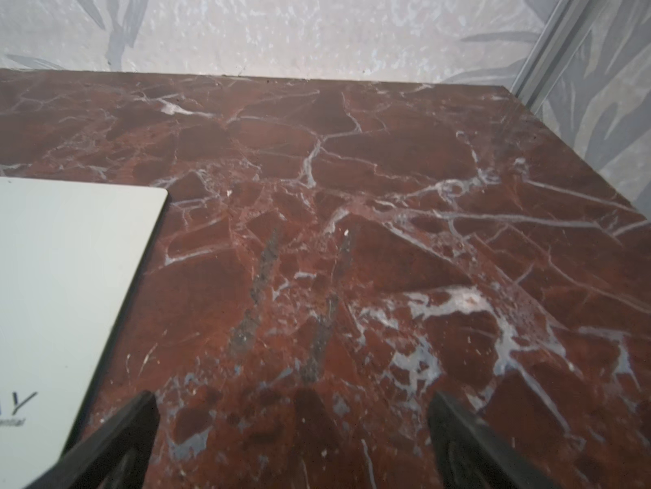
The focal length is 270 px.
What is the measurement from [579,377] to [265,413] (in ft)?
0.543

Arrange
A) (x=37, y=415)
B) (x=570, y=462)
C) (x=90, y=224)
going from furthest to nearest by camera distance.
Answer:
1. (x=90, y=224)
2. (x=570, y=462)
3. (x=37, y=415)

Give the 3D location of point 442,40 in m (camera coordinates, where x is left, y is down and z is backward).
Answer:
(-0.154, -0.260, -0.402)

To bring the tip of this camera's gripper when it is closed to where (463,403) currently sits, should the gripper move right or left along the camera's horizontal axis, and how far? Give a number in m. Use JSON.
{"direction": "right", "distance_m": 0.081}

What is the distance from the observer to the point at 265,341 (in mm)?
149

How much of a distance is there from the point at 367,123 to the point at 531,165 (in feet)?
0.537

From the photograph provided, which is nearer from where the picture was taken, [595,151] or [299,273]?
[299,273]

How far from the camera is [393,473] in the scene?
0.123m

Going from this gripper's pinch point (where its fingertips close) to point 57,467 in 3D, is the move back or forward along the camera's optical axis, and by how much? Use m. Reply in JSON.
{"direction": "back", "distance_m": 0.037}

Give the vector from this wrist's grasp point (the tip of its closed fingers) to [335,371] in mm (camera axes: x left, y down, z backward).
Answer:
(-18, 11, -53)

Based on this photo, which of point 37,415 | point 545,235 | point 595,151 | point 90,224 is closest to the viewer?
point 37,415

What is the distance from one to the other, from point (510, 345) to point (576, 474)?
2.11 inches

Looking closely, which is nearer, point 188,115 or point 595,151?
point 188,115

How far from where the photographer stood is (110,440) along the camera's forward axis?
0.064m

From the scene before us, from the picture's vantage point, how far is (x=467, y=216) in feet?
0.781

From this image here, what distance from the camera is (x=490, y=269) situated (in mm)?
205

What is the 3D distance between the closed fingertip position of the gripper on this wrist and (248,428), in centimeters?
4.7

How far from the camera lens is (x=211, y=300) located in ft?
0.524

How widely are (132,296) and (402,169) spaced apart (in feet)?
0.789

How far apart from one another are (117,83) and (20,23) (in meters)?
0.175

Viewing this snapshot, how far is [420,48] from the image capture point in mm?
405

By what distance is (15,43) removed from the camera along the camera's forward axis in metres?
0.346

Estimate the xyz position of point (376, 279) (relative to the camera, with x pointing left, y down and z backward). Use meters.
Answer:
(-0.032, 0.022, -0.187)

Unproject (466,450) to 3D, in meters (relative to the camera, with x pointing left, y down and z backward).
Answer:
(-0.037, 0.052, -0.079)

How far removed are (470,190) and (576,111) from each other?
0.234 m

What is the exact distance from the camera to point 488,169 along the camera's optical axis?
0.933 feet

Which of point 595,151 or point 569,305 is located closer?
point 569,305
